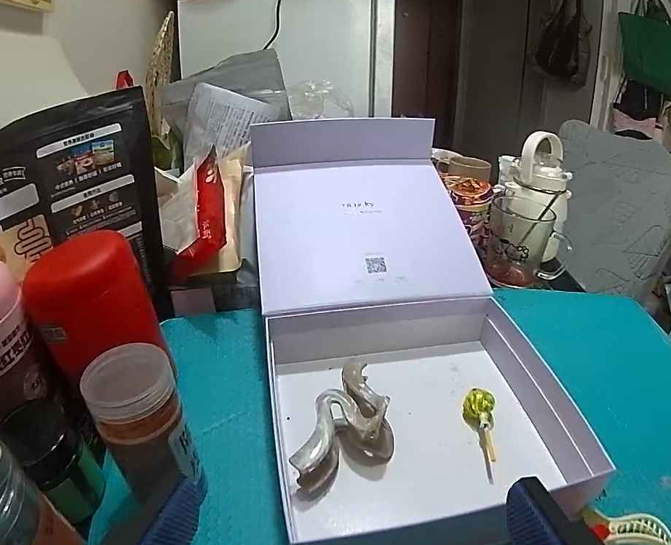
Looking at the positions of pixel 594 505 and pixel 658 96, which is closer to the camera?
pixel 594 505

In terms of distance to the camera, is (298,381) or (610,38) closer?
(298,381)

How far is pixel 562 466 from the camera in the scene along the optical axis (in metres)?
0.29

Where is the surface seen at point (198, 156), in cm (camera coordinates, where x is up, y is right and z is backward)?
(17.2, -19.4, -60.8)

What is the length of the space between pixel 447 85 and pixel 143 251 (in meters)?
3.83

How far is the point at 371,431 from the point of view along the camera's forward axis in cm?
30.8

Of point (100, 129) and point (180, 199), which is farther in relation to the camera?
point (180, 199)

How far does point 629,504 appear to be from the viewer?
0.26 meters

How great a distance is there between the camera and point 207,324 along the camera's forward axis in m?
0.46

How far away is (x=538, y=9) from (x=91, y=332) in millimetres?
3203

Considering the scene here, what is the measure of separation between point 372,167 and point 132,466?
424 mm

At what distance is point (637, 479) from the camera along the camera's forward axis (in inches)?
11.17

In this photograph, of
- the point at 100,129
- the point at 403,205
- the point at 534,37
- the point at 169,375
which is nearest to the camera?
the point at 169,375

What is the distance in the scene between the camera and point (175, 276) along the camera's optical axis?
46.7cm

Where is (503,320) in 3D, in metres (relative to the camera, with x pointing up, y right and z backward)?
(-0.042, 0.158, -0.401)

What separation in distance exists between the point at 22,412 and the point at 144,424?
133 millimetres

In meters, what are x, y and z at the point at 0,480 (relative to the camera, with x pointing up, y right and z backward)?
(-0.097, -0.176, -0.164)

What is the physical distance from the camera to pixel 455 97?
3641 millimetres

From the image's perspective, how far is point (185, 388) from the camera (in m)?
0.39

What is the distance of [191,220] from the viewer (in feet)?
1.52

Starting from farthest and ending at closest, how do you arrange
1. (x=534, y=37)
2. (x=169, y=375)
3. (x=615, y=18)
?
1. (x=534, y=37)
2. (x=615, y=18)
3. (x=169, y=375)

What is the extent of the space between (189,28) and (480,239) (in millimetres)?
829

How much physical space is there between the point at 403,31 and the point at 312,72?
118.74 inches
